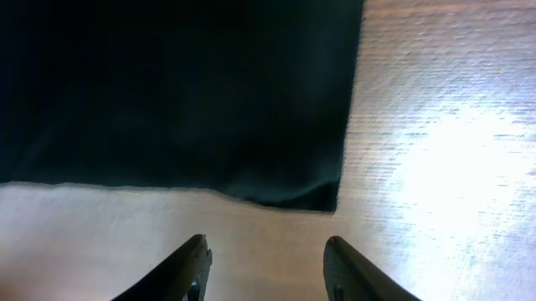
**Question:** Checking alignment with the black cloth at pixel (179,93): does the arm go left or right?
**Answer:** Left.

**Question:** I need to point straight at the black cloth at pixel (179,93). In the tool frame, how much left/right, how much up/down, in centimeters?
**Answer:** Left: 3.6 centimeters, up: 4.6 centimeters.

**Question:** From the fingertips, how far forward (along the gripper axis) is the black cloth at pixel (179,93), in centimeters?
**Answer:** 4.0 centimeters.

